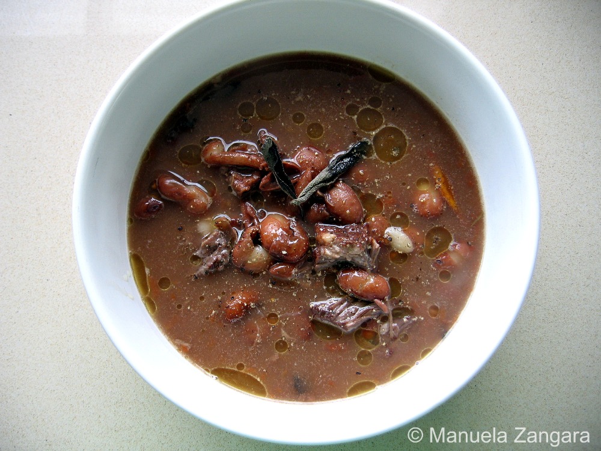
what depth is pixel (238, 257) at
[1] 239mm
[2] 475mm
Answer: [1]
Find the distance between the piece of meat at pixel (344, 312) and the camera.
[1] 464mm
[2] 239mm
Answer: [2]
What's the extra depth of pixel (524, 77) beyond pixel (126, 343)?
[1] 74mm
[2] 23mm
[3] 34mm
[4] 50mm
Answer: [3]
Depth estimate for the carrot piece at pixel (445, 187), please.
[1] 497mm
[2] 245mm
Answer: [2]
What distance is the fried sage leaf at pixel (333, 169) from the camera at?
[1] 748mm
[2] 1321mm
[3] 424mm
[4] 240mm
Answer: [4]
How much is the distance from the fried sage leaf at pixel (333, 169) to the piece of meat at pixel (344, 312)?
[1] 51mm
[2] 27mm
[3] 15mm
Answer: [1]
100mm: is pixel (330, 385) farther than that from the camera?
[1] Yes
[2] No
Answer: [1]
